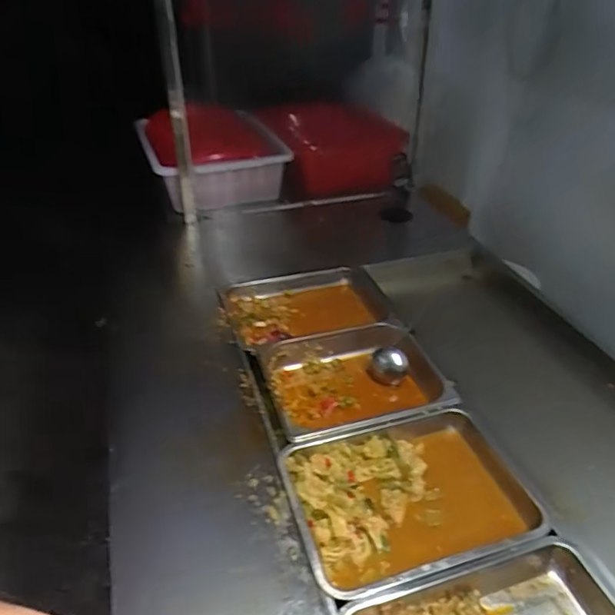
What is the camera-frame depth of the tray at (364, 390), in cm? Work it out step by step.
Edges: (272, 400), (433, 363)
Actual size across the line of sight ~ 31.2 cm
Size in the image = sqrt((433 - 272)**2 + (400 - 363)**2) = 165 px
Focal length ~ 530 px
Distance = focal length * actual size / size in the image = 530 * 31.2 / 165 = 100.2 cm
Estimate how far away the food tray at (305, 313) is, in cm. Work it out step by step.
Edges: (226, 323), (381, 289)
Actual size across the line of sight ~ 35.6 cm
Size in the image = sqrt((381 - 226)**2 + (323 - 289)**2) = 159 px
Distance = focal length * actual size / size in the image = 530 * 35.6 / 159 = 118.7 cm
